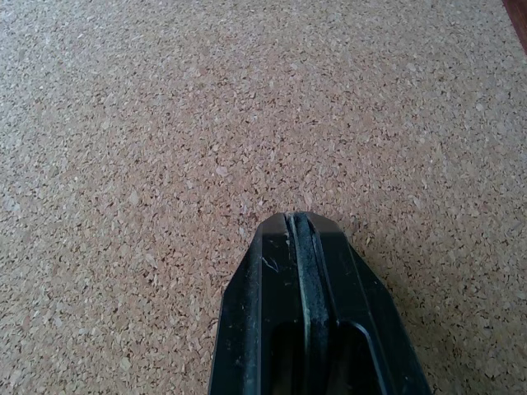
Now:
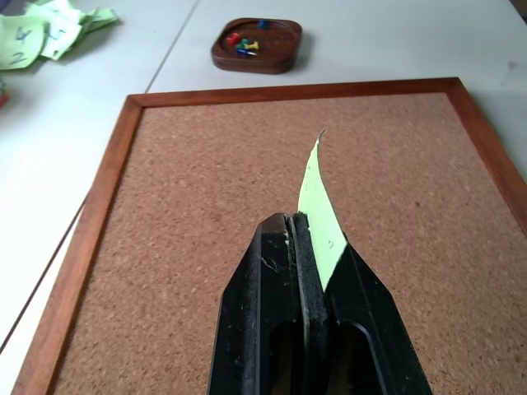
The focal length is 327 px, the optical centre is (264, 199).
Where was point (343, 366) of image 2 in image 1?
on the gripper
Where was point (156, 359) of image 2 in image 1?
[30, 93]
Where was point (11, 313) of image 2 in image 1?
out of view
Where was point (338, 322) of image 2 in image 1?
on the gripper
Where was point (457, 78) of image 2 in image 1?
out of view
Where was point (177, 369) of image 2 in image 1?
[50, 101]
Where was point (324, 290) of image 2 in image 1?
on the gripper
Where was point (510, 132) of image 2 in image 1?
out of view
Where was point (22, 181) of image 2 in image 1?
out of view
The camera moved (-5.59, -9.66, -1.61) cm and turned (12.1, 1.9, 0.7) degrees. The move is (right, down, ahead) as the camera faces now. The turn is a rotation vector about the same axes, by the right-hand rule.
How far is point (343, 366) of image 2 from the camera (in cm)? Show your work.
In image 1: it moves with the camera, so can't triangulate
Depth ≈ 6.1 cm
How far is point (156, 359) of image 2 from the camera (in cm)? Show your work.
In image 1: (30, 93)
Lens distortion: small
Without the rotation = (30, 93) rotated by (-12.1, -1.9, -0.7) degrees = (23, 167)
Shift in y = 167 − 359 = -192 px
Pixels from centre = 167 − 199 = -32 px
Depth = (focal length × move down − pixels from centre × move ahead) / shift = (327 × (-9.66) − (-32) × (-1.61)) / (-192) = (-3158.82 − 51.52) / (-192) = -3210.34 / (-192) = 16.7 cm
